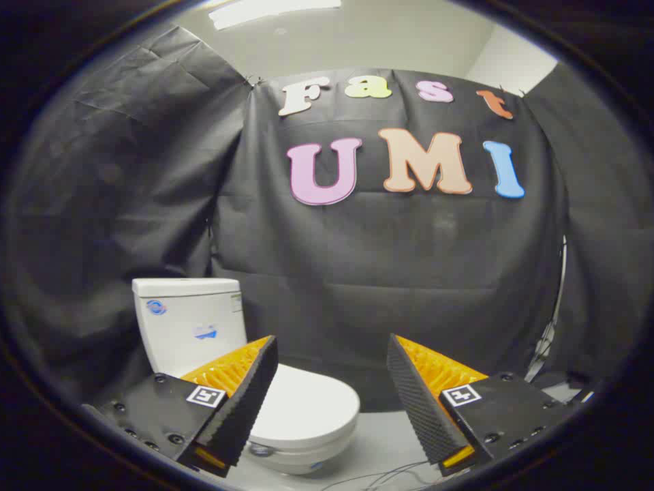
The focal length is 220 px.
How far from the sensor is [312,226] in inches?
32.10

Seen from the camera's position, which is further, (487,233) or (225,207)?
(225,207)

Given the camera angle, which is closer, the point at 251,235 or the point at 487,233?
the point at 487,233

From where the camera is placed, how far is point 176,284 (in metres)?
0.468

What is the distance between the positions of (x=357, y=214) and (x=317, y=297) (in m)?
0.372

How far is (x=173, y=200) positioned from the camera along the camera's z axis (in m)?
0.685

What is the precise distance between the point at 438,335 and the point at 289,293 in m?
0.587

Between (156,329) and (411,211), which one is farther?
(411,211)

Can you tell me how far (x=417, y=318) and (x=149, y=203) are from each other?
1060 millimetres

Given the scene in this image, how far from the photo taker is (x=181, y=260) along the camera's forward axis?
730mm

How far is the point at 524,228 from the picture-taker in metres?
0.614

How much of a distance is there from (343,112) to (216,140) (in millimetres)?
589

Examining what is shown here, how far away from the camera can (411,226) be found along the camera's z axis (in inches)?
28.75

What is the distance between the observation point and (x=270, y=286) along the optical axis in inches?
33.13

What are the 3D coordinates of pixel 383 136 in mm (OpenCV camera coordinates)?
(216, -495, 759)

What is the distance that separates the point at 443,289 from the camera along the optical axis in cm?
68.5

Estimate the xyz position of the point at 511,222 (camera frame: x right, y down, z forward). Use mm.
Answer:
(699, -110, 632)

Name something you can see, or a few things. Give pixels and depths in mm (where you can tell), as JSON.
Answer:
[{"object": "pale label strip", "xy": [236, 303], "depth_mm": 640}, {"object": "small round blue sticker", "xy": [156, 307], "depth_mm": 405}, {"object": "closed toilet lid", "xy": [302, 406]}, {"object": "white ceramic toilet tank", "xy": [187, 324], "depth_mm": 470}, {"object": "square black-and-white coded marker", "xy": [206, 395], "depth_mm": 59}]
